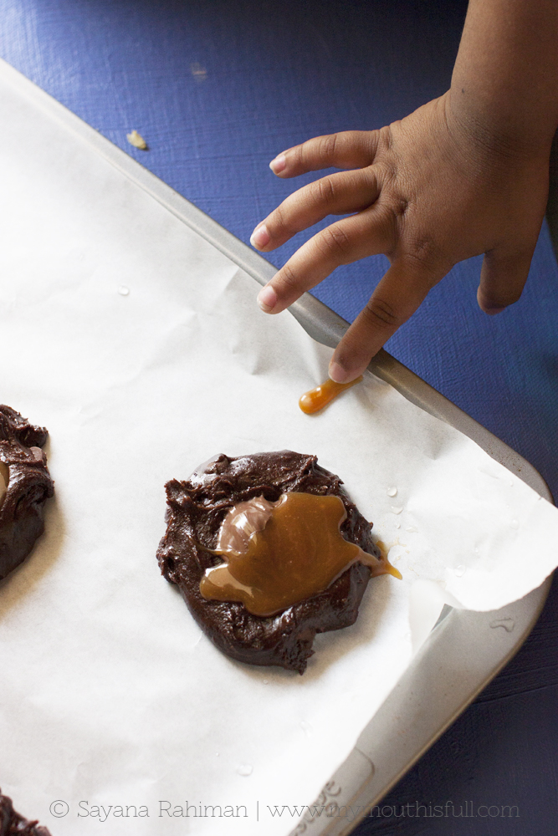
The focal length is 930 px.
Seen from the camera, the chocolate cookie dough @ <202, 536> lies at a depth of 13 inches.
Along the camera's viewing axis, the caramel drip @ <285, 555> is 12 inches out.
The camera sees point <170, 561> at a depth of 13 inches.
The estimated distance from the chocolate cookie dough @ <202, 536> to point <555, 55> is 8 inches.
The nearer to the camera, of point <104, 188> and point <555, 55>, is point <555, 55>.
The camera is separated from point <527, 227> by 14 inches.
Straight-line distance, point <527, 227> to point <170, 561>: 7 inches.
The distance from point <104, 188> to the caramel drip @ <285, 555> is 7 inches.
